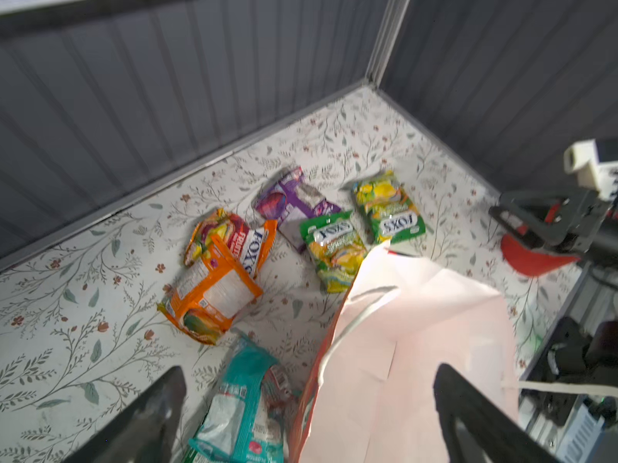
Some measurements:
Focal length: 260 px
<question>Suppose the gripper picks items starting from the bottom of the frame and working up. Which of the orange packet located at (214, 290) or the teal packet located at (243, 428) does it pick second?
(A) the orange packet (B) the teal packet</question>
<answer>A</answer>
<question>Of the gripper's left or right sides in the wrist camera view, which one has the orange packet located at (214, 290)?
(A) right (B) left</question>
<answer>B</answer>
